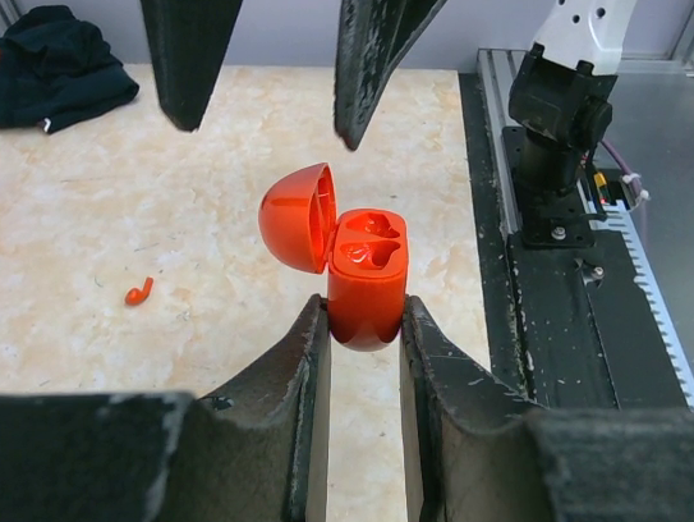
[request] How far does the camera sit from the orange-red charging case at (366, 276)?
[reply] 11.7 centimeters
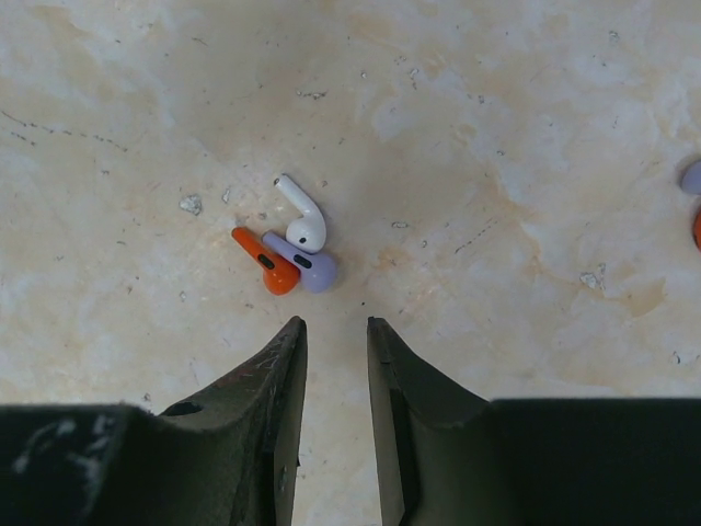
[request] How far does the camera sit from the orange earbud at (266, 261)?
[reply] 16.7 centimeters
